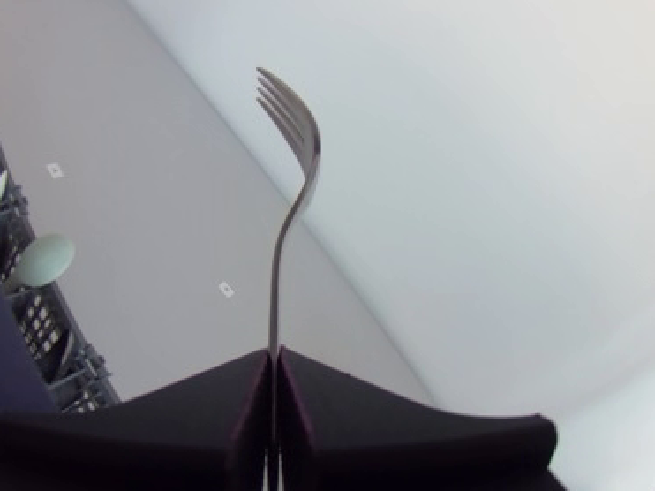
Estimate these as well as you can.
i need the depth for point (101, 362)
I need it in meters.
0.173 m
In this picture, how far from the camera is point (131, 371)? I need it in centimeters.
30.0 cm
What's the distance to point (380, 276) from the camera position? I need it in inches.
27.6 in
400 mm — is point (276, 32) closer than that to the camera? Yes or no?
no
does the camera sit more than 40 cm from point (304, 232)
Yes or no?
yes
